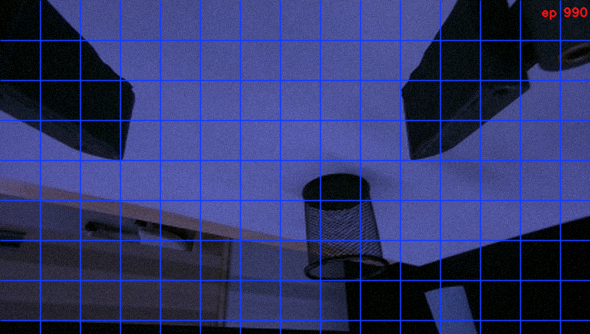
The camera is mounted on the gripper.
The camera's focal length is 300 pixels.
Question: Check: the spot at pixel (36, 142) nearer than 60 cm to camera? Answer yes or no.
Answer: yes

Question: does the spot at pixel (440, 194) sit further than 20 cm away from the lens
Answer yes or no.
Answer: yes

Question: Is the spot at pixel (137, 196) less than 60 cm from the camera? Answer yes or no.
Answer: yes

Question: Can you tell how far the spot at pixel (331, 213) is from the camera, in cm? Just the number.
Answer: 32.1

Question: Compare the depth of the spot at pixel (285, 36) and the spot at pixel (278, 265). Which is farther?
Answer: spot at pixel (278, 265)

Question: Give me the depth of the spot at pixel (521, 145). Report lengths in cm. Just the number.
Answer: 30.9

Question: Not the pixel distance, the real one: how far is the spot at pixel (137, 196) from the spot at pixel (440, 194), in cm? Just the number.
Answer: 38.5

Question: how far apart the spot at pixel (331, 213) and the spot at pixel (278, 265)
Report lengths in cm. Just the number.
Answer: 141.7

